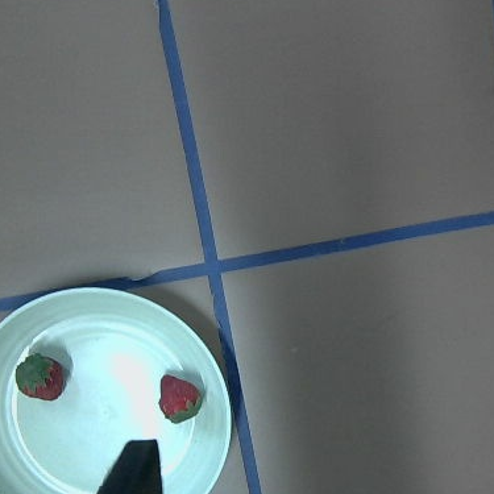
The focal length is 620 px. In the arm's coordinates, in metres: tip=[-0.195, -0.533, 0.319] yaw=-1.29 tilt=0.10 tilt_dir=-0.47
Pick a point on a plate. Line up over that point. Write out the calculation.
Plate: at (42, 457)
Spot straight below the gripper: (297, 300)
Offset right in the picture ≈ -0.200 m
Offset up in the picture ≈ -0.119 m
Picture right, in the arm's axes = (cos(yaw), sin(yaw)) = (cos(-1.29), sin(-1.29)) = (0.277, -0.961)
Picture up, in the arm's axes = (-sin(yaw), cos(yaw)) = (0.961, 0.277)
Move = offset right × picture right + offset up × picture up = -0.200 × (0.277, -0.961) + (-0.119) × (0.961, 0.277) = (-0.170, 0.159) m
Goal = tip + move = (-0.195, -0.533) + (-0.170, 0.159) = (-0.365, -0.374) m
Distance to move = √((-0.170)² + 0.159²) = 0.233 m
Lined up before moving (within 0.02 m)? 0.233 ≥ 0.02, so no
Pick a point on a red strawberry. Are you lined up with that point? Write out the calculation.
Red strawberry: at (40, 376)
Spot straight below the gripper: (297, 300)
Offset right in the picture ≈ -0.188 m
Offset up in the picture ≈ -0.049 m
Picture right, in the arm's axes = (cos(yaw), sin(yaw)) = (cos(-1.29), sin(-1.29)) = (0.277, -0.961)
Picture up, in the arm's axes = (-sin(yaw), cos(yaw)) = (0.961, 0.277)
Move = offset right × picture right + offset up × picture up = -0.188 × (0.277, -0.961) + (-0.049) × (0.961, 0.277) = (-0.099, 0.167) m
Goal = tip + move = (-0.195, -0.533) + (-0.099, 0.167) = (-0.294, -0.366) m
Distance to move = √((-0.099)² + 0.167²) = 0.194 m
Lined up (within 0.02 m)? 0.194 ≥ 0.02, so no
